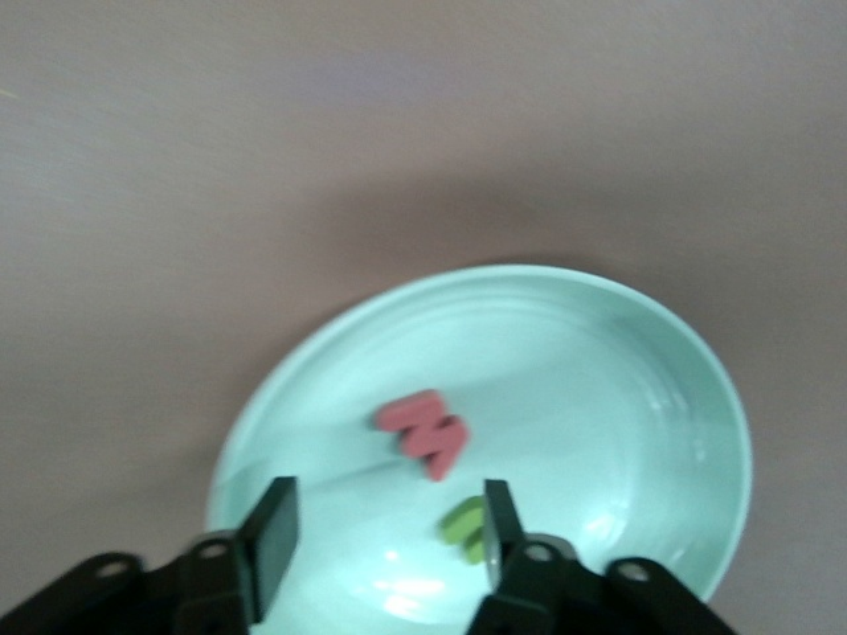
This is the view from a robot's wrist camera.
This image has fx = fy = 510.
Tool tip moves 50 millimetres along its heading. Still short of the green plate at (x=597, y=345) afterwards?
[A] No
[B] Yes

A

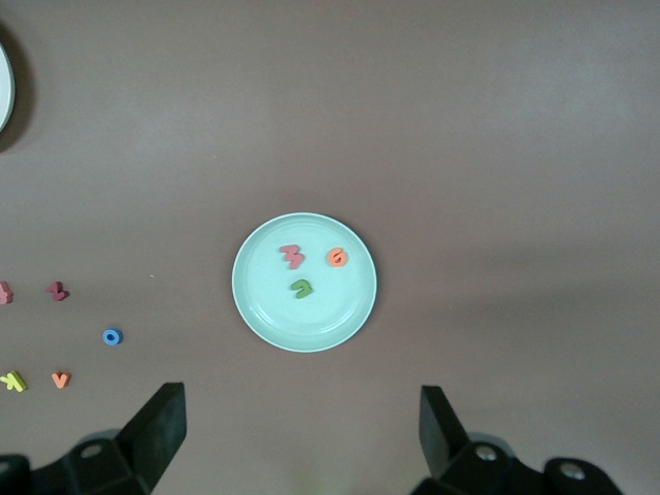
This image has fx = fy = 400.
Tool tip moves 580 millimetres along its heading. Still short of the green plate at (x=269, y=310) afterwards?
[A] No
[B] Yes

A

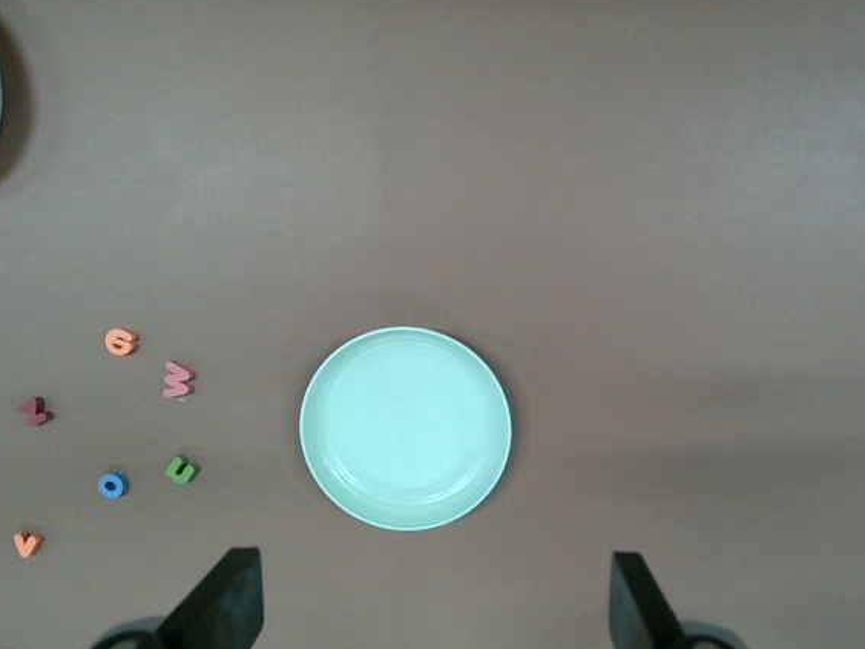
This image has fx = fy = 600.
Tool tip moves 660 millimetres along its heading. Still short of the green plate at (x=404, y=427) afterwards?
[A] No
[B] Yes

A

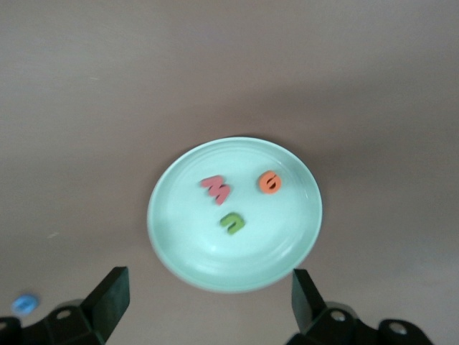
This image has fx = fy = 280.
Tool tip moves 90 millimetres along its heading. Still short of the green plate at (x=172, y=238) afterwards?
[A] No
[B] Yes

B

